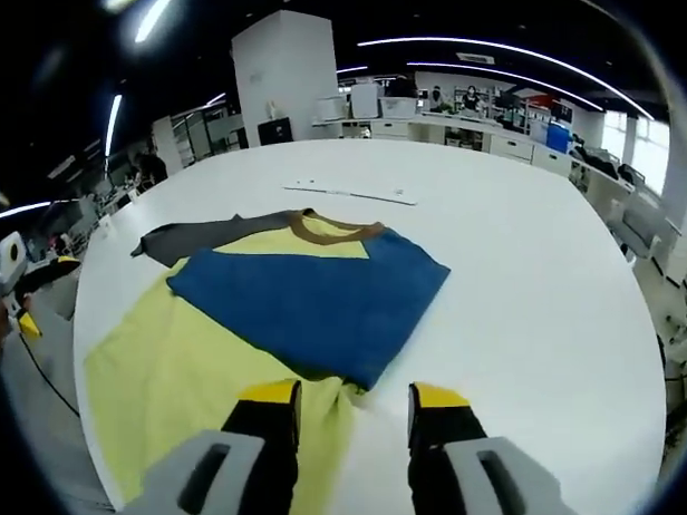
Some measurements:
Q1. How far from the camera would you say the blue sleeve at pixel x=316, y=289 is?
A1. Measured from the camera, the blue sleeve at pixel x=316, y=289 is 22.2 cm away.

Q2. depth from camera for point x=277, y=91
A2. Point x=277, y=91 appears at a camera distance of 218.4 cm.

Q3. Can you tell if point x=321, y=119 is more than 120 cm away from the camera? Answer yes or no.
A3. yes

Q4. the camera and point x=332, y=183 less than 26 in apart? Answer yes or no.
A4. yes

